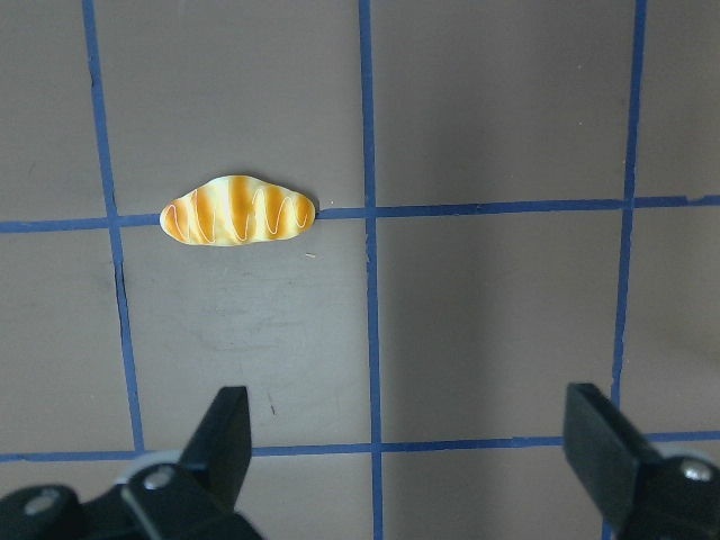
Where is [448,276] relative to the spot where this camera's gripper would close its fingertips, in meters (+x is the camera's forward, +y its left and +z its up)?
(0.339, -0.063, 0.031)

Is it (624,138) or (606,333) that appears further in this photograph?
(606,333)

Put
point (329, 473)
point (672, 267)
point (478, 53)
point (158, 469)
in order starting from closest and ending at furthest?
point (158, 469) < point (478, 53) < point (672, 267) < point (329, 473)

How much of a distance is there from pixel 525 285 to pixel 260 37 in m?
0.329

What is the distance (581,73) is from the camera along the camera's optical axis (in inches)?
18.28

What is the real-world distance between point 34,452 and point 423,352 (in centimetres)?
40.6

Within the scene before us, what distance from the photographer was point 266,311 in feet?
1.653

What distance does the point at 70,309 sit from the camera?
0.502m

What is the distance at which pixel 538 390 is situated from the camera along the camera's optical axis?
52.1 cm

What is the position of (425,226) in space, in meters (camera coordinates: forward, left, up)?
(0.489, -0.053, 0.039)

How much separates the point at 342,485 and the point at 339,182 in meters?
0.306

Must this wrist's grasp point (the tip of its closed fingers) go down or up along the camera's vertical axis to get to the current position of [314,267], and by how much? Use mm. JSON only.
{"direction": "up", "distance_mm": 40}

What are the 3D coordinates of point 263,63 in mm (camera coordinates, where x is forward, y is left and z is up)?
(461, 92, 180)

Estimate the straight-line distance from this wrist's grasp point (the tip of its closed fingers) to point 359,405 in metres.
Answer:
0.377

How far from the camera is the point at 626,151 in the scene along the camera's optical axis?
1.566 feet

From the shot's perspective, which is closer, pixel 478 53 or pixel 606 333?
pixel 478 53

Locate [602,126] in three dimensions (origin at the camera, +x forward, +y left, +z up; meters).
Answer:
(0.473, -0.210, 0.128)

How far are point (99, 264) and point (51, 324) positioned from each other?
0.257ft

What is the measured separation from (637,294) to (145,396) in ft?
1.602

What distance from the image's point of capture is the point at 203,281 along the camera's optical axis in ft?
1.634

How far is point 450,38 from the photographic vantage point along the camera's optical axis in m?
0.458

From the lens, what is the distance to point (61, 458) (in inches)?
20.92

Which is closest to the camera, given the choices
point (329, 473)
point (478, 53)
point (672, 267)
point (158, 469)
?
point (158, 469)

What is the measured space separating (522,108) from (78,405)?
0.512 m

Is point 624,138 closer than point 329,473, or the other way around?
point 624,138

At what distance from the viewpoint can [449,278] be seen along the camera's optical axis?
0.499 m

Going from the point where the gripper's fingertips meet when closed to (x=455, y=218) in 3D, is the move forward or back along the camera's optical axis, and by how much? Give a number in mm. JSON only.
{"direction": "forward", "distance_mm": 329}
